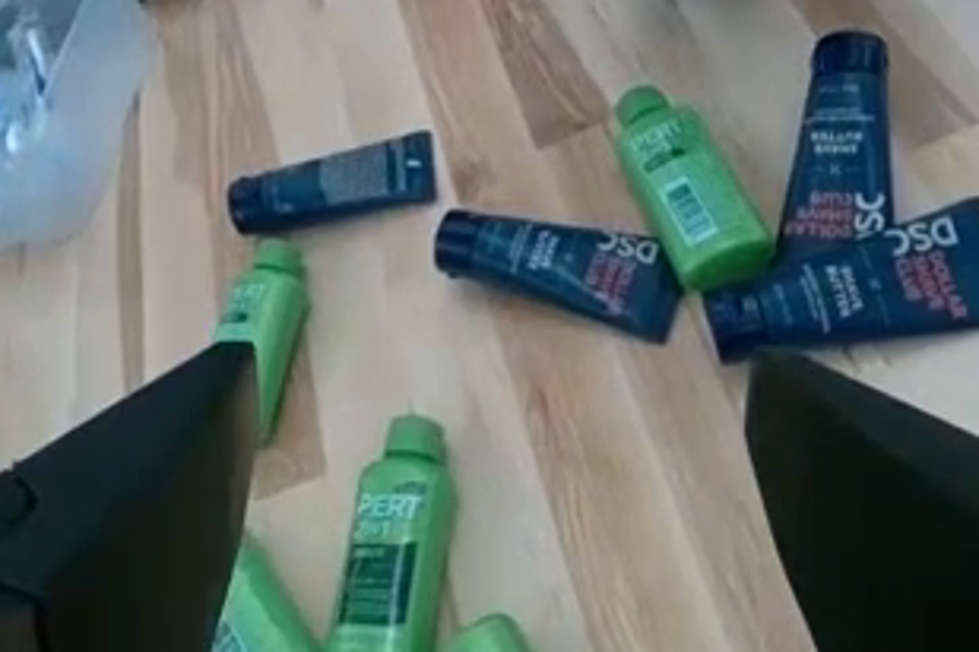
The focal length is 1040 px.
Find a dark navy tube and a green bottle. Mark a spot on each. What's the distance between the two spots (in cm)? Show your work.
Dark navy tube: at (923, 283), depth ~ 35.5 cm
Green bottle: at (394, 568), depth ~ 37.0 cm
Offset in the image plane ~ 21.0 cm
Depth offset = 37.0 - 35.5 = 1.5 cm
Straight-line distance = sqrt(offset in the image plane**2 + depth offset**2) = sqrt(21.0**2 + 1.5**2) = 21.1 cm
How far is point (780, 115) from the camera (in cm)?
43.7
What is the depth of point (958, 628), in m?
0.072
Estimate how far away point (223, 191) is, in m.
0.567
